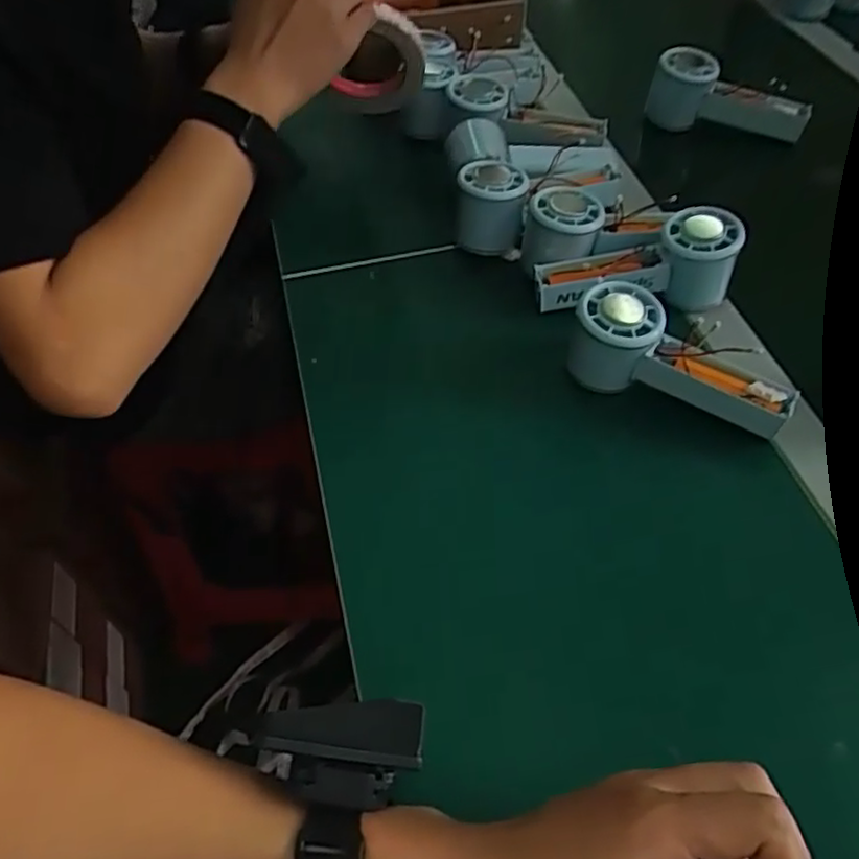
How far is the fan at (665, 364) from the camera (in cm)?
48.7
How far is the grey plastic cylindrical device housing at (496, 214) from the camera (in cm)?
59.1
